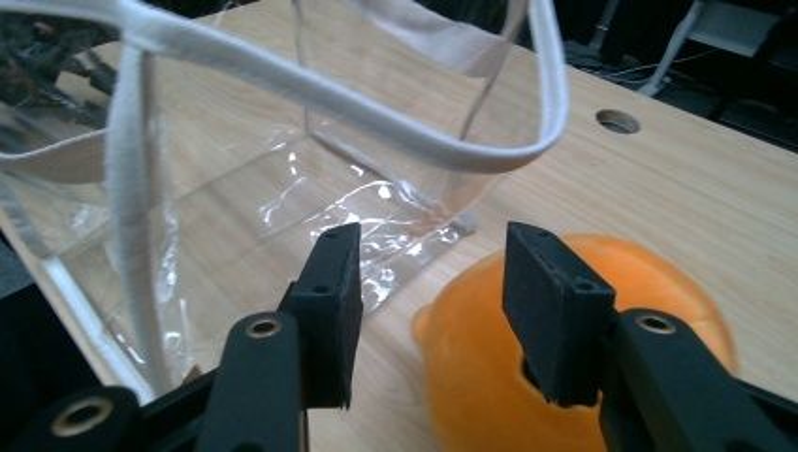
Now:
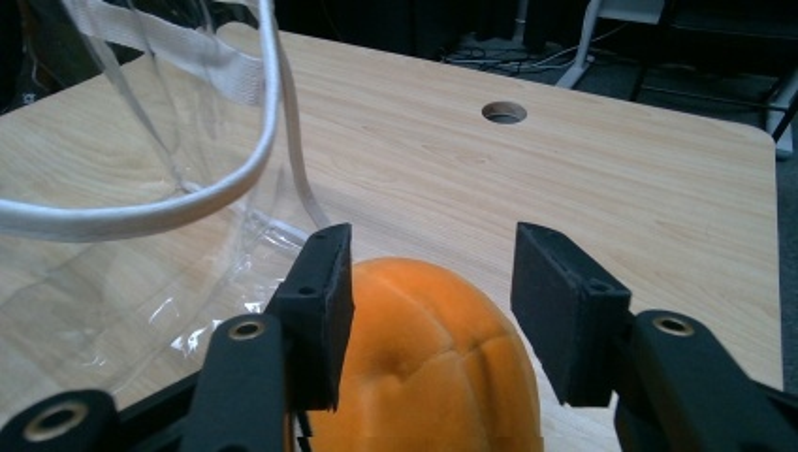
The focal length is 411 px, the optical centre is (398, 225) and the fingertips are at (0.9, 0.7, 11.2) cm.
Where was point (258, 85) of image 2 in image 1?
[481, 58]
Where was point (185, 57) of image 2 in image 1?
[384, 16]
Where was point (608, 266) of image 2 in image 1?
[719, 288]
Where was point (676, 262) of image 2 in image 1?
[786, 297]
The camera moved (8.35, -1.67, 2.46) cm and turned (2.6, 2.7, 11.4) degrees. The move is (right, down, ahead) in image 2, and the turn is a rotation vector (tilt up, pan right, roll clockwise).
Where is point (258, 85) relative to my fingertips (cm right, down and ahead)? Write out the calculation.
Same point in image 1: (481, 58)
Lens distortion: small
Without the rotation = (481, 58) rotated by (-2.6, -2.7, -11.4) degrees = (428, 69)
Shift in x = 428 - 258 = 170 px
Pixels from centre = 428 - 398 = 30 px
Depth = (focal length * move right - pixels from centre * move ahead) / shift = (411 * 8.35 - 30 * 2.46) / 170 = (3431.85 - 73.8) / 170 = 3358.05 / 170 = 19.8 cm
Right of the camera = (x - centre x) * depth / focal length = (258 - 398) * 19.8 / 411 = -6.7 cm
Down from the camera = (y - centre y) * depth / focal length = (85 - 225) * 19.8 / 411 = -6.7 cm
From the fingertips = (right, down, depth) - fingertips = (-6.7, -6.7, 19.8) - (0.9, 0.7, 11.2) = (-7.6, -7.4, 8.6) cm
Is that point where the fingertips would close? no
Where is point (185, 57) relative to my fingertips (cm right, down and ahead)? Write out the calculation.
Same point in image 1: (384, 16)
Lens distortion: small
Without the rotation = (384, 16) rotated by (-2.6, -2.7, -11.4) degrees = (327, 46)
Shift in x = 327 - 185 = 142 px
Pixels from centre = 327 - 398 = -71 px
Depth = (focal length * move right - pixels from centre * move ahead) / shift = (411 * 8.35 - (-71) * 2.46) / 142 = (3431.85 - (-174.66)) / 142 = 3606.51 / 142 = 25.4 cm
Right of the camera ≈ -13.3 cm
Down from the camera ≈ -10.5 cm
From the fingertips = (right, down, depth) - fingertips = (-13.3, -10.5, 25.4) - (0.9, 0.7, 11.2) = (-14.2, -11.2, 14.2) cm
Is that point where the fingertips would close? no
